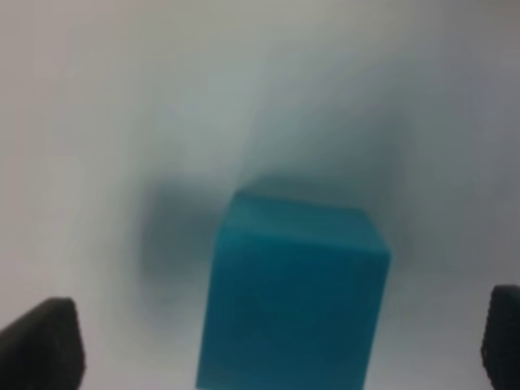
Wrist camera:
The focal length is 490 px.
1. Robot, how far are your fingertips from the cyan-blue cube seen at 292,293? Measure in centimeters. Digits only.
1.2
